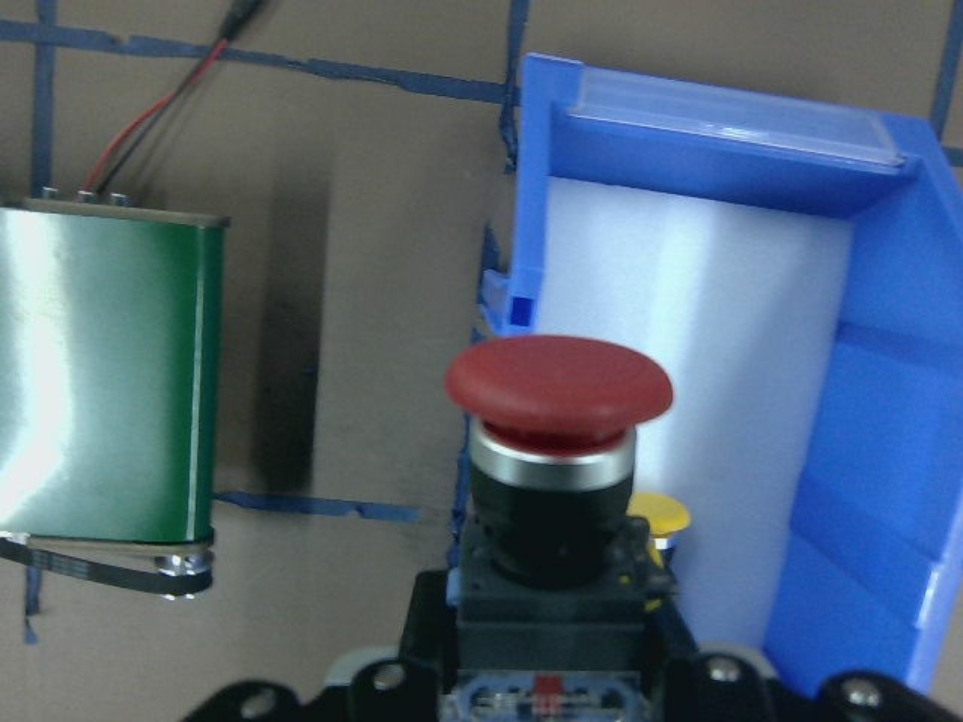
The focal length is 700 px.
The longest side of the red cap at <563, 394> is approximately 1.7 in.
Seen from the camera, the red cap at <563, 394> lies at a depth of 4.8 in.
